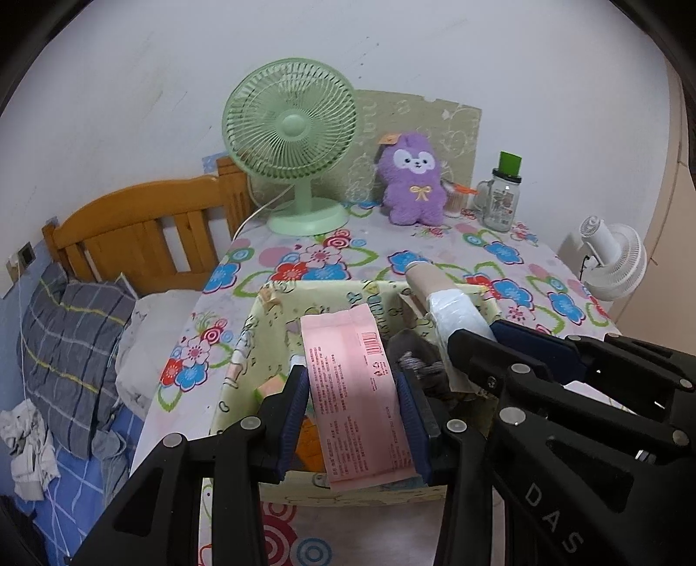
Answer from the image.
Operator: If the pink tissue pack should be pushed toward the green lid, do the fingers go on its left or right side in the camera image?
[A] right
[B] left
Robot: [B]
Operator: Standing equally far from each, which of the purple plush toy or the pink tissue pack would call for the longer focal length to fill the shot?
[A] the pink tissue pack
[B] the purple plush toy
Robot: [A]
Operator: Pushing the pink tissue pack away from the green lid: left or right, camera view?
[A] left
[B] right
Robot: [A]
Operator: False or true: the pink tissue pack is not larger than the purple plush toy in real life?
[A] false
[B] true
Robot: [B]
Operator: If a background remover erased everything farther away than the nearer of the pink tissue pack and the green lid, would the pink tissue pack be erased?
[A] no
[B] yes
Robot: [A]
